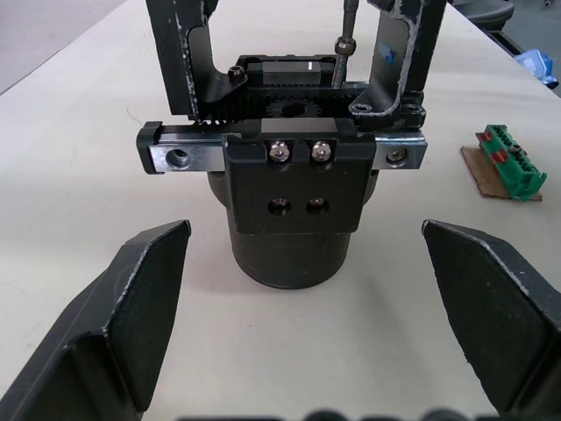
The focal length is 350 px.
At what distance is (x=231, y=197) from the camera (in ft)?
0.27

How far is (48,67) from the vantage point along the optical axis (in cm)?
27.7

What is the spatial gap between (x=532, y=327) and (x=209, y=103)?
87 millimetres

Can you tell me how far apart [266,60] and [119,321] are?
0.08 meters

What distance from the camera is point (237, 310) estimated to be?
0.12m

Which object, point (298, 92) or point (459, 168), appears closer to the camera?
point (298, 92)

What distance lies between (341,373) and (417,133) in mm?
73

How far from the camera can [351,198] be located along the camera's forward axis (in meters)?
0.08

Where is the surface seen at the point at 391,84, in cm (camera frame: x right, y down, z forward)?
(2.9, -3.3, 8.9)

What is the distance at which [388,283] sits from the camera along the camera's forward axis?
0.13m

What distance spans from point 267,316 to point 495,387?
68 mm

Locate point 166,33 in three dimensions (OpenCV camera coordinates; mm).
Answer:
(-25, -38, 74)

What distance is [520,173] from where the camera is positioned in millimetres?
155

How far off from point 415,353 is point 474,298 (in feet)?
0.13

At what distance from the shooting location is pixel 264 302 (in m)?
0.12

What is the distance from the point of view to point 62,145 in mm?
194

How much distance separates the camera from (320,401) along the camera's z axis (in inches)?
3.84

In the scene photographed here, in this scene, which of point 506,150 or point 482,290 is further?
point 506,150

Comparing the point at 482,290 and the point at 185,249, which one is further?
the point at 185,249

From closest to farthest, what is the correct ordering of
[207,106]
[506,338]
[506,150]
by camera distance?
[506,338] < [207,106] < [506,150]

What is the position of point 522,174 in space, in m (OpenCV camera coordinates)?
(0.112, -0.016, 0.154)

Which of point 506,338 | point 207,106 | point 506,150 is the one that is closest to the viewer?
point 506,338

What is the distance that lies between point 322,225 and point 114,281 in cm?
5.0
